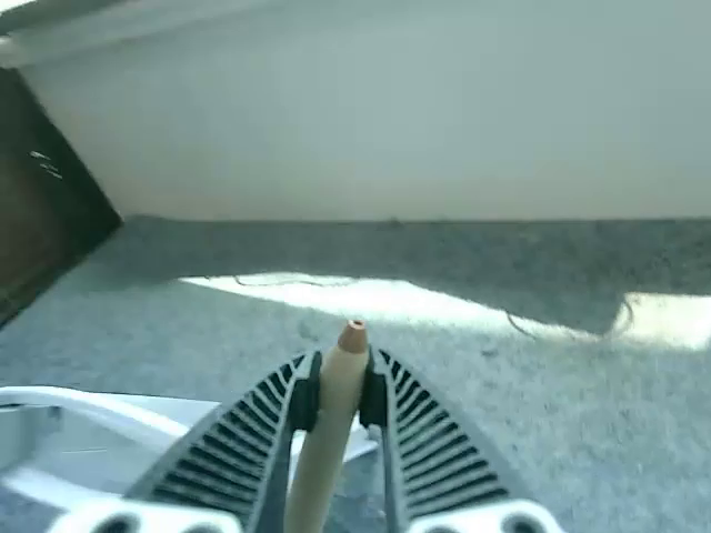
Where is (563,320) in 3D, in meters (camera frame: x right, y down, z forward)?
(0.153, 0.042, 0.393)

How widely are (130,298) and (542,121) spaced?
1.595ft

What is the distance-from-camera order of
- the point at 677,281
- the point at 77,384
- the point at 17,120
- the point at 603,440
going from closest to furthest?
the point at 603,440
the point at 677,281
the point at 77,384
the point at 17,120

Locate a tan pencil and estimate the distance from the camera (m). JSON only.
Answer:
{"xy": [320, 460], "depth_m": 0.133}

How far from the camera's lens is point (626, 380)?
341mm

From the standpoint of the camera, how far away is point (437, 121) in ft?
1.56

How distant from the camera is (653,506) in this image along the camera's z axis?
0.910ft

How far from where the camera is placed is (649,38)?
14.14 inches

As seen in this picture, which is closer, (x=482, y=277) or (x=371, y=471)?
(x=371, y=471)

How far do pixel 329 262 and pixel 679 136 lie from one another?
33.5cm

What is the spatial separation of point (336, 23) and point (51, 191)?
20.09 inches

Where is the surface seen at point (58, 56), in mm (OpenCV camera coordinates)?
(-379, -259, 613)

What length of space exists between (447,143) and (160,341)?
34.9cm

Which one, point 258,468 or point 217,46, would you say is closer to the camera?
point 258,468

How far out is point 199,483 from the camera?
8.2 centimetres

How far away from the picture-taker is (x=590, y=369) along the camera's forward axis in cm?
35.5

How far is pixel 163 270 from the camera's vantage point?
0.62 metres

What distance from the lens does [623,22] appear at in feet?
1.18
